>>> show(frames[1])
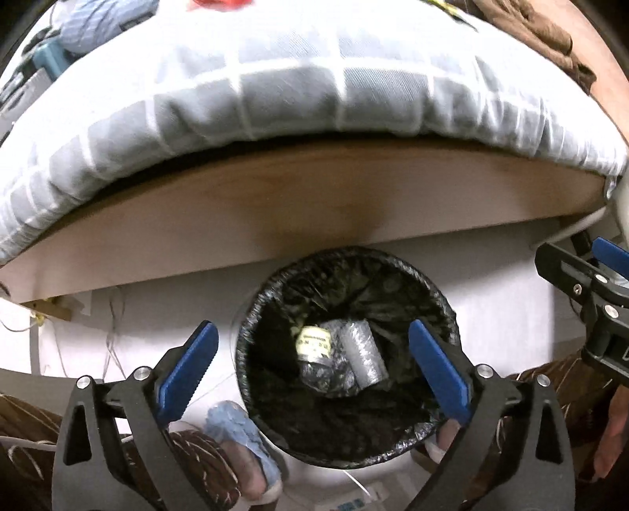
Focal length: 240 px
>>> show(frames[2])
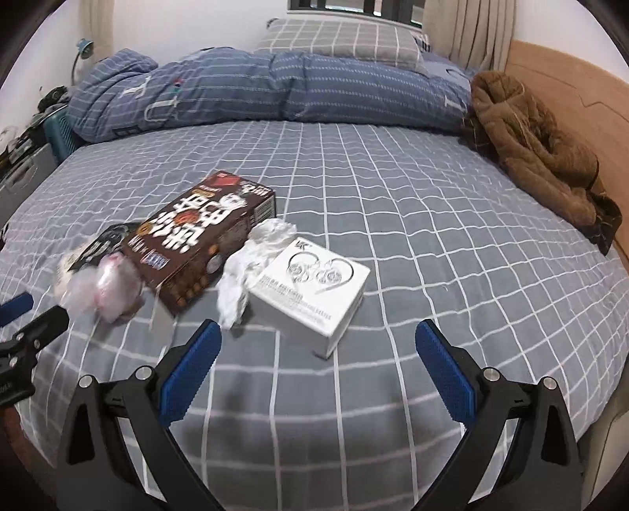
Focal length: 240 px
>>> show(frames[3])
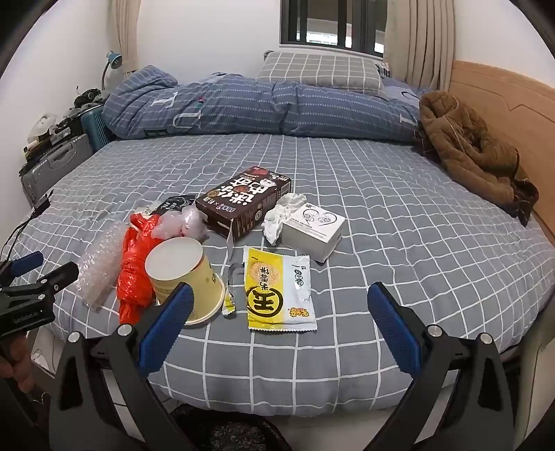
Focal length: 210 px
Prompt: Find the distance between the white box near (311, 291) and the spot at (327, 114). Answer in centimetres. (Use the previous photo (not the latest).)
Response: 61

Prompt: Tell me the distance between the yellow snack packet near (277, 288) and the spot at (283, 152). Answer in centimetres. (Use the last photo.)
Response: 52

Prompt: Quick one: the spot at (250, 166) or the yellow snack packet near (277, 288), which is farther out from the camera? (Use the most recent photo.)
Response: spot at (250, 166)

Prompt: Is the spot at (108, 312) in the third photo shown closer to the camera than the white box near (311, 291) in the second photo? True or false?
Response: false

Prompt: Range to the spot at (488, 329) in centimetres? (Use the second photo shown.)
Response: 19

